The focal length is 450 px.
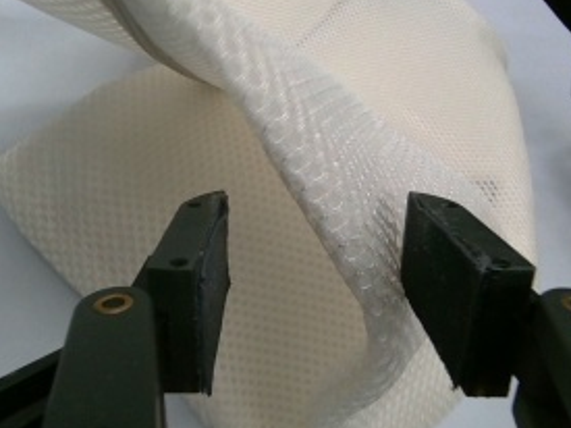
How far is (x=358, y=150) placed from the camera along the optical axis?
0.146 m

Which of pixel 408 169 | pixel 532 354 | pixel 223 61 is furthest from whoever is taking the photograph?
pixel 408 169

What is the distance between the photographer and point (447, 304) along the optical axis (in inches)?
3.48

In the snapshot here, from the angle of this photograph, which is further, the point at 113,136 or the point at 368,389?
the point at 113,136

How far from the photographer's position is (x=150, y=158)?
19.3 centimetres

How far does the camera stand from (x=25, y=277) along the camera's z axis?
0.579 ft

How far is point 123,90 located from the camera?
203mm

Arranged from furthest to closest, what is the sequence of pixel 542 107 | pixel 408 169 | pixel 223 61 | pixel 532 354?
pixel 542 107
pixel 408 169
pixel 223 61
pixel 532 354

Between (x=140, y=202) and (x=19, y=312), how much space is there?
6.2cm

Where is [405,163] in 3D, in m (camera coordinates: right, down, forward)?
(0.046, -0.019, 0.173)

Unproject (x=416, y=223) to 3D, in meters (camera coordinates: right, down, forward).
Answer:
(0.031, 0.002, 0.108)

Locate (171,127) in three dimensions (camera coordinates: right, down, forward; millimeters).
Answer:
(-50, -38, 198)

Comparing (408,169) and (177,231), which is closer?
(177,231)

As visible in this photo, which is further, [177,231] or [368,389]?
[368,389]

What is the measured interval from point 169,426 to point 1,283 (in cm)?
8.6

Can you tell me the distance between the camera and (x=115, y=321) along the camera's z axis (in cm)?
6.9

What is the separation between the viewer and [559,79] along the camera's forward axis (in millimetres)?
469

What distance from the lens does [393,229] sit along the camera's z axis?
0.453ft

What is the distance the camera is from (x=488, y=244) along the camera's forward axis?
8.5 centimetres

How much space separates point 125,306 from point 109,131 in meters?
0.142

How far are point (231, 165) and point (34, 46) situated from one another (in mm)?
132

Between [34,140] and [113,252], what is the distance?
62mm

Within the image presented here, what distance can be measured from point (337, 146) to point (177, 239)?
0.198 feet
